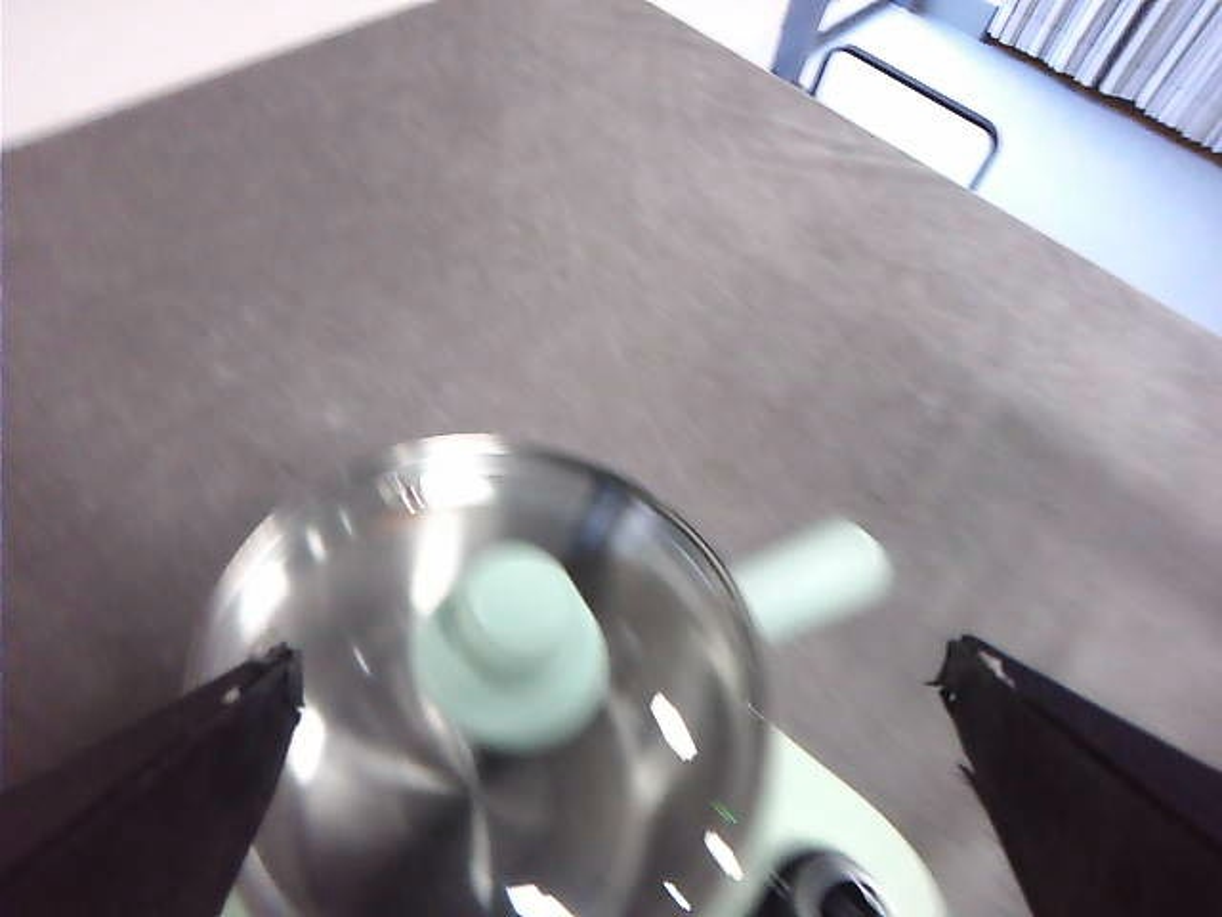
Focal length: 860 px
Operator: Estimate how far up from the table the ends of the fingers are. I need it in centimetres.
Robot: 26.1 cm.
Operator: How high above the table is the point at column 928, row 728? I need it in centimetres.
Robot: 0.0 cm.
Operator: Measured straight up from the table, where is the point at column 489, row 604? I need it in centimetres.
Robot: 18.5 cm.
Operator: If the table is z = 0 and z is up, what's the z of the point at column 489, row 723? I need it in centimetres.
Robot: 16.2 cm.
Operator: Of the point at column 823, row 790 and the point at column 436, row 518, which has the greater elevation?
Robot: The point at column 436, row 518.
